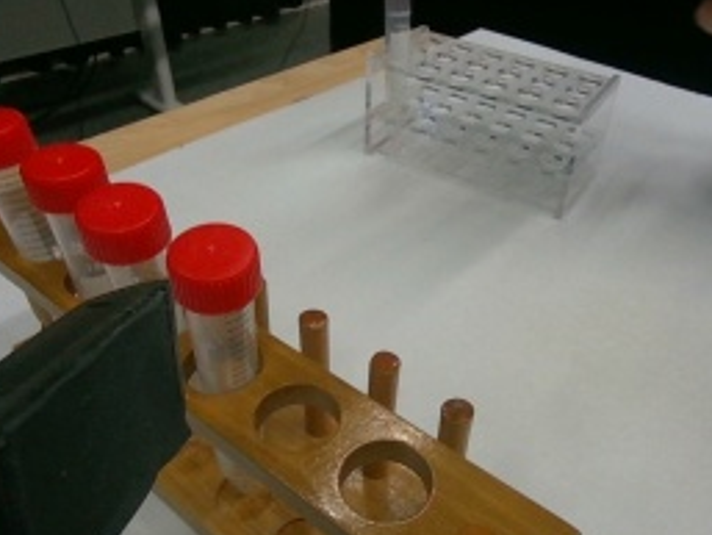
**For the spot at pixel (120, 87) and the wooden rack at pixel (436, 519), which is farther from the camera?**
the spot at pixel (120, 87)

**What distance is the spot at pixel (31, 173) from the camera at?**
0.168 metres

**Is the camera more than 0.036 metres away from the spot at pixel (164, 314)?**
yep

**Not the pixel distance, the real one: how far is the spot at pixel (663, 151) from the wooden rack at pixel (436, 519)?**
0.428 metres

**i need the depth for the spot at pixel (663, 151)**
0.465 metres

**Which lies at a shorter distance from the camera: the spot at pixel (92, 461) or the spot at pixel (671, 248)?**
the spot at pixel (92, 461)

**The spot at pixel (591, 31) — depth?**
1.080 metres

